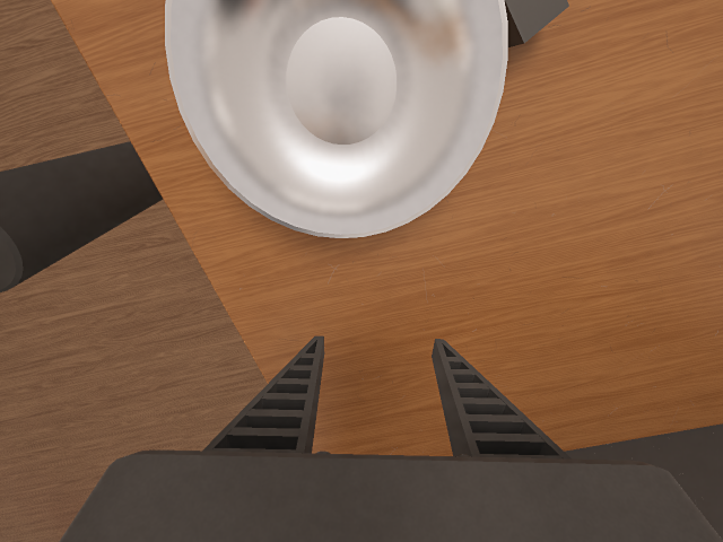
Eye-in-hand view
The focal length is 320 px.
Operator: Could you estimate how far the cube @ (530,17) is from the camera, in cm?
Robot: 19.0 cm
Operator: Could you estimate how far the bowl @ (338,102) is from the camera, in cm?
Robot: 23.0 cm
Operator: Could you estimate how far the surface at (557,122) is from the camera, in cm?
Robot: 24.5 cm
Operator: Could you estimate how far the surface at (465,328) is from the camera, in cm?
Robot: 34.1 cm
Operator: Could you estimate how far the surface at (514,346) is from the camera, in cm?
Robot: 35.6 cm
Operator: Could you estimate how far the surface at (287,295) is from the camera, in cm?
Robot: 31.3 cm
